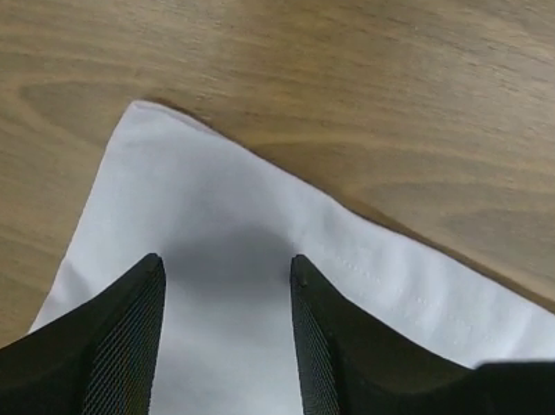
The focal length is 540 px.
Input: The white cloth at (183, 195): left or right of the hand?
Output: left
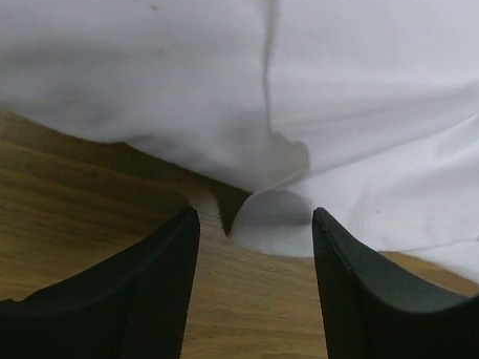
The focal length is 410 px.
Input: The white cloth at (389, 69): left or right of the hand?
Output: right
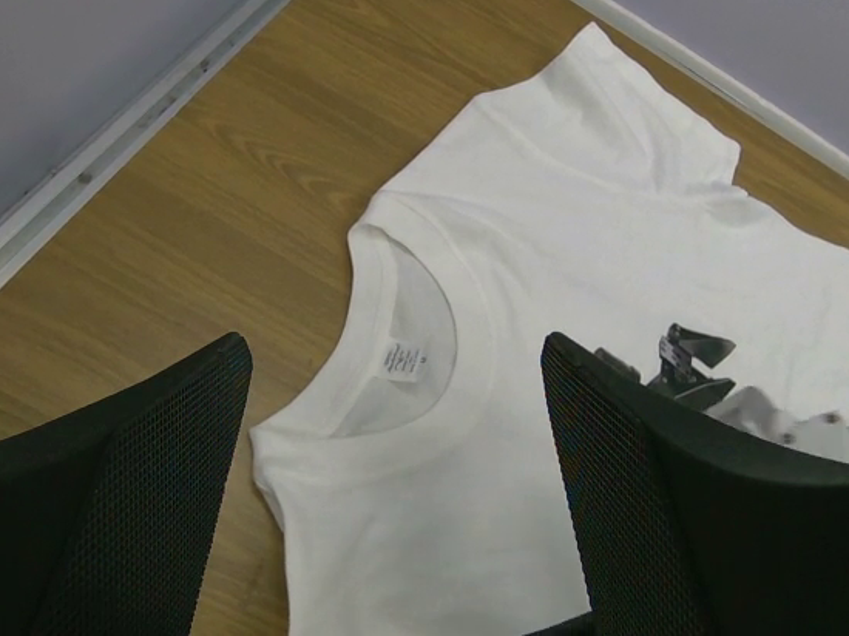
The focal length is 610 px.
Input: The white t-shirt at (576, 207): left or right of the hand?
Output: right
